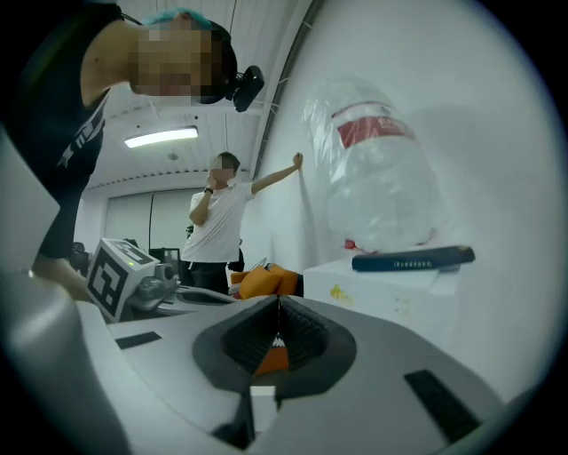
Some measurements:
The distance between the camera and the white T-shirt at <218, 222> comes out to 85 cm.
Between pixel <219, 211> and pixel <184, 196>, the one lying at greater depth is pixel <184, 196>.
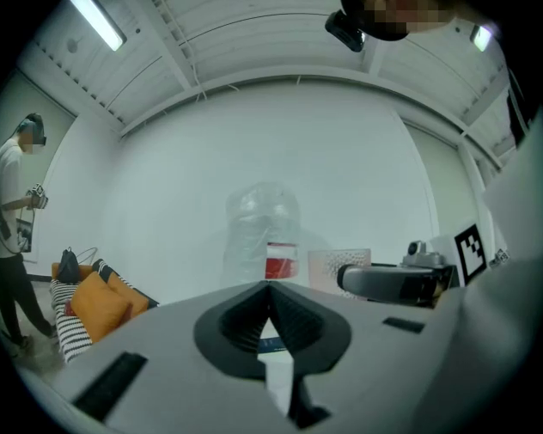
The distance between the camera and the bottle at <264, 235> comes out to 35 cm.
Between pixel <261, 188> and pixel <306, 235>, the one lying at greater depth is pixel <306, 235>.
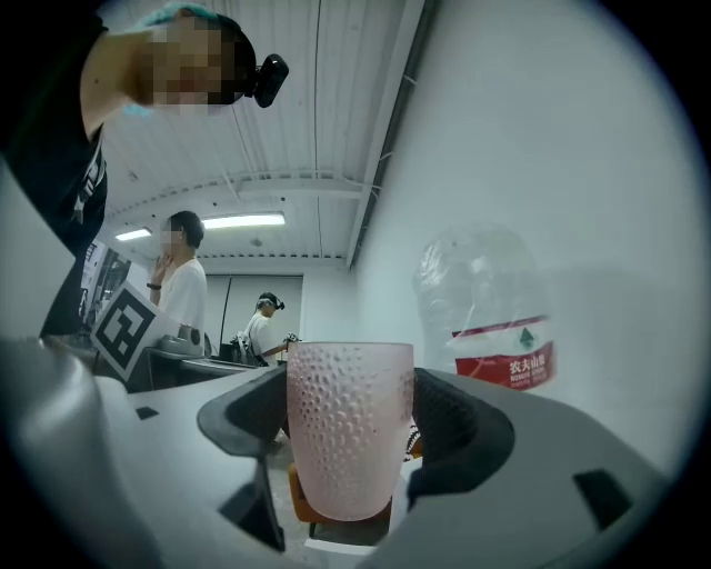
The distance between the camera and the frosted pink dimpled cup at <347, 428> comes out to 8 cm.
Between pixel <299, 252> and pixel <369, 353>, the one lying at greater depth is pixel <299, 252>.
